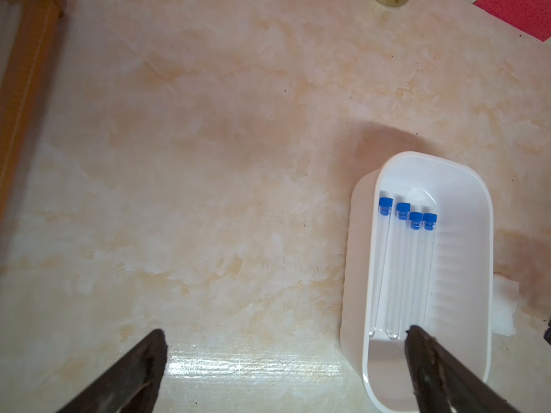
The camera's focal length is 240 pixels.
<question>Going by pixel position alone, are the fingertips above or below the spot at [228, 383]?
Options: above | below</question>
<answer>above</answer>
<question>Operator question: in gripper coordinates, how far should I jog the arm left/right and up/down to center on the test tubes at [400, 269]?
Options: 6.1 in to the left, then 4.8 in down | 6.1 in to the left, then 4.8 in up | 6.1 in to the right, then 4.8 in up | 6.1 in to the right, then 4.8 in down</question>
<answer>6.1 in to the right, then 4.8 in down</answer>
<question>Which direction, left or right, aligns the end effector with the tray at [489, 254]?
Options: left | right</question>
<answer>right</answer>
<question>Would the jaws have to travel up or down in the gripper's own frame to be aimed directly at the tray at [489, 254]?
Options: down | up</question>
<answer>down</answer>
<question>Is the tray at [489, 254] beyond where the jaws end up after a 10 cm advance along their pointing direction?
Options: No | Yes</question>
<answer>Yes</answer>
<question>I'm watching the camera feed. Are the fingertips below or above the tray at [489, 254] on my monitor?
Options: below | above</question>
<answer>below</answer>
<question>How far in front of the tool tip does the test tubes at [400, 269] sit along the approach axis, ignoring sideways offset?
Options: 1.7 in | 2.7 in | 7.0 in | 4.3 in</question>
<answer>7.0 in</answer>
